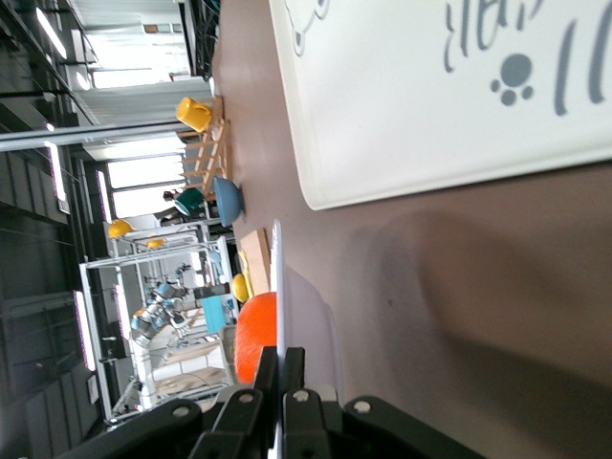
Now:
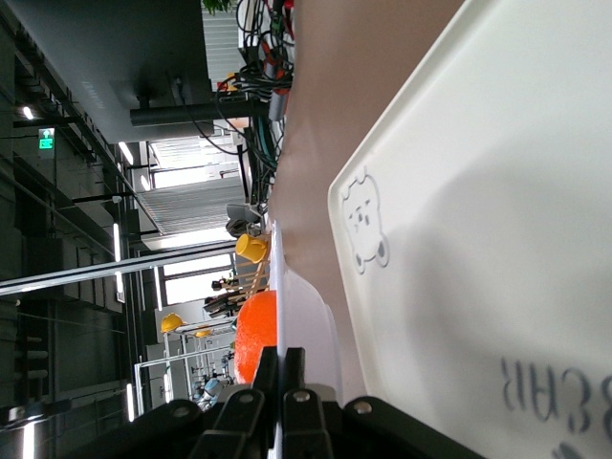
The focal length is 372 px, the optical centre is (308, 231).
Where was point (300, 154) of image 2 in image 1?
out of view
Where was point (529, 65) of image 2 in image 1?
out of view
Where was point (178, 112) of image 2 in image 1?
out of view
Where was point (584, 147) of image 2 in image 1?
out of view
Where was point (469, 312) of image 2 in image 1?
out of view
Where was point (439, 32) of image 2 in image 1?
out of view
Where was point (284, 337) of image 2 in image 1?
moved
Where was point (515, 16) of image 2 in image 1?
out of view
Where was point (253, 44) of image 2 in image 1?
out of view
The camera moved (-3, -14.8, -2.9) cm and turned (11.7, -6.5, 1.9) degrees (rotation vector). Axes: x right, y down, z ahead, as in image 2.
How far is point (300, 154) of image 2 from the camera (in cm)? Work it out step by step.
In image 1: out of view, so can't triangulate
Estimated depth ~ 64.1 cm
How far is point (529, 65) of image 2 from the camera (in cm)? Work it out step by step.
In image 1: out of view, so can't triangulate
Estimated depth ~ 16.3 cm
